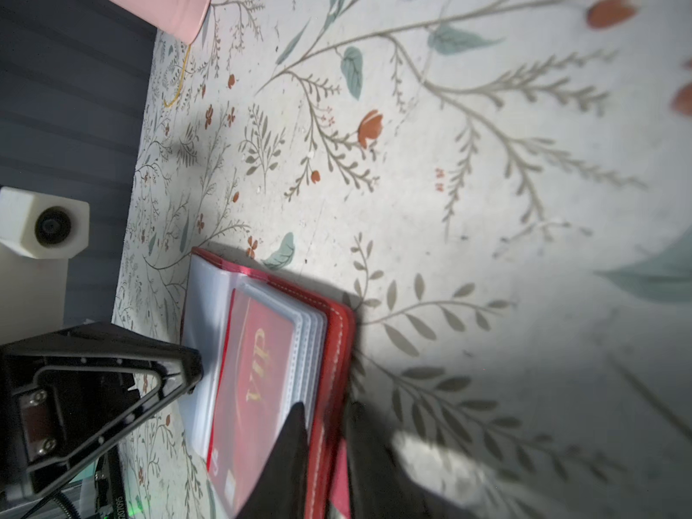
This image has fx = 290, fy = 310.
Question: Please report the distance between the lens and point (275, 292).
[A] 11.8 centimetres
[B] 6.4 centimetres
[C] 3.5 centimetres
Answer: [A] 11.8 centimetres

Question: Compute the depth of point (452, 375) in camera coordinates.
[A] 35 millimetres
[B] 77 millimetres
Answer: [B] 77 millimetres

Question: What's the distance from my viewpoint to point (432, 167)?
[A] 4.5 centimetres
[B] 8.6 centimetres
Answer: [B] 8.6 centimetres

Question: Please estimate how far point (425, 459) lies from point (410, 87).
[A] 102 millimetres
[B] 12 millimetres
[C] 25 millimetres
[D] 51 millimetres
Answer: [A] 102 millimetres

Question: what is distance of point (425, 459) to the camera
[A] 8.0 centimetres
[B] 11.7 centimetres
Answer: [A] 8.0 centimetres

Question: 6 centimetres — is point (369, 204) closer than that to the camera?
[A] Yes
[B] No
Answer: [B] No

